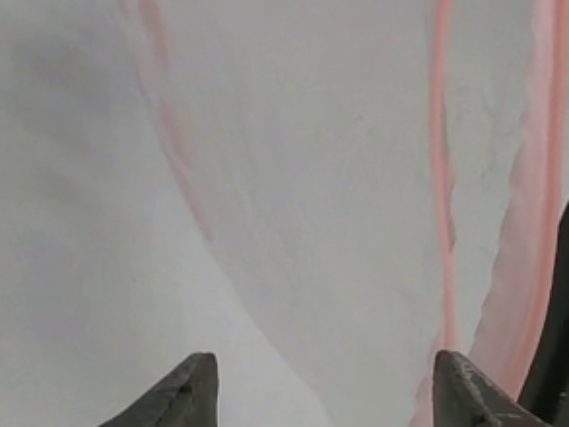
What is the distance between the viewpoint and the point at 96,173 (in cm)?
42.9

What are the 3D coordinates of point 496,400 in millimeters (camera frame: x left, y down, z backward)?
(-34, 30, -117)

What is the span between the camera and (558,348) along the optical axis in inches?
17.37

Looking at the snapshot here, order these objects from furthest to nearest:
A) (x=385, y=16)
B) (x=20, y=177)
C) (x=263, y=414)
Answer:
(x=385, y=16) > (x=20, y=177) > (x=263, y=414)

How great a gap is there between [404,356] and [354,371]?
1.26 inches

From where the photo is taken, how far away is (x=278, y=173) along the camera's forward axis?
45.6 centimetres

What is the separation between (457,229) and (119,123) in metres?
0.212

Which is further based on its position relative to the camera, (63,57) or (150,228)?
(63,57)

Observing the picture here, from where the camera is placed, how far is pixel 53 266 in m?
0.396

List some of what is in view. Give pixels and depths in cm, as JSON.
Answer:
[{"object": "zipper", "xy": [439, 103], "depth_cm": 50.1}]

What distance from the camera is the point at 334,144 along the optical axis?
47.7cm

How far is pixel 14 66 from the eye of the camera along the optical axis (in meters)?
0.452

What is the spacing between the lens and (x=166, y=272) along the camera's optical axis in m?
0.408

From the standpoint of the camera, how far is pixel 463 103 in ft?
1.717

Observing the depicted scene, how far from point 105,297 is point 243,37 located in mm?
200

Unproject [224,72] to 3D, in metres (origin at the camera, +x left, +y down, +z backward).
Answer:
(0.036, -0.086, -0.484)

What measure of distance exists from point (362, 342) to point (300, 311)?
38mm

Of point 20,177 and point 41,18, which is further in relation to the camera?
point 41,18
